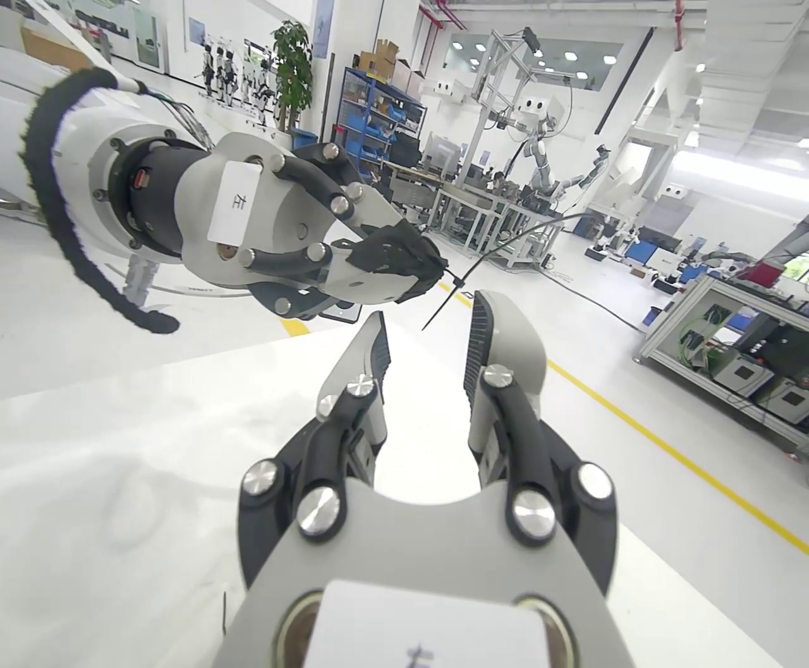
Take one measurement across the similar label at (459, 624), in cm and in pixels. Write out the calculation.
Real size ≈ 3.4 cm
Edge pixels: (315, 624), (543, 624)
Apparent size = 543 - 315 = 228 px
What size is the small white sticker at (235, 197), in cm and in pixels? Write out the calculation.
Real size ≈ 3.9 cm
Edge pixels: (224, 244), (244, 163)
Apparent size = sqrt((244 - 224)^2 + (244 - 163)^2) = 83 px
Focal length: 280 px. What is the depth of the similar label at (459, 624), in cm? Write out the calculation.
Depth = focal length * real size / apparent size = 280 * 3.4 / 228 = 4.2 cm
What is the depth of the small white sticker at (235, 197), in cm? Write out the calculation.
Depth = focal length * real size / apparent size = 280 * 3.9 / 83 = 13.2 cm
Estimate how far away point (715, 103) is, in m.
4.396
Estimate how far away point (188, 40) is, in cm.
414.7
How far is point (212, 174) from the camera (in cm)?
13.2
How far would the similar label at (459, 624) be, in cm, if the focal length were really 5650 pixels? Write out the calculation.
Depth = focal length * real size / apparent size = 5650 * 3.4 / 228 = 84.3 cm
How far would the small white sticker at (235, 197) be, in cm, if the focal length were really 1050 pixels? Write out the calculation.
Depth = focal length * real size / apparent size = 1050 * 3.9 / 83 = 49.3 cm
